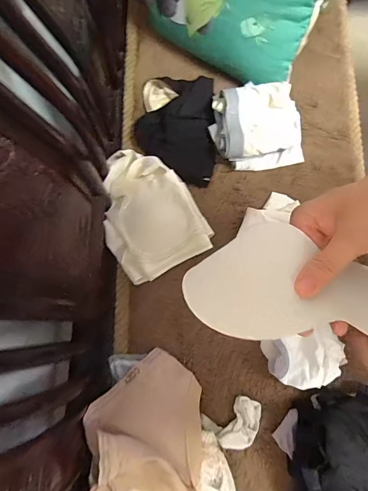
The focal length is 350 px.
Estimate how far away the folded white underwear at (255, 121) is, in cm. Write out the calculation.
Endpoints: (208, 127), (301, 127)
Physical size ≈ 18.8 cm
Apparent size = 301 - 208 = 93 px
Depth = focal length × physical size / apparent size = 350 × 18.8 / 93 = 70.8 cm
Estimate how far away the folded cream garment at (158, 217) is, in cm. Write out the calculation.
Endpoints: (111, 156), (176, 266)
Physical size ≈ 24.4 cm
Apparent size = √((176 - 111)² + (266 - 156)²) = 128 px
Depth = focal length × physical size / apparent size = 350 × 24.4 / 128 = 66.7 cm
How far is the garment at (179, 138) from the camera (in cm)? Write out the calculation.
Endpoints: (200, 76), (200, 187)
Physical size ≈ 22.9 cm
Apparent size = 187 - 76 = 111 px
Depth = focal length × physical size / apparent size = 350 × 22.9 / 111 = 72.2 cm
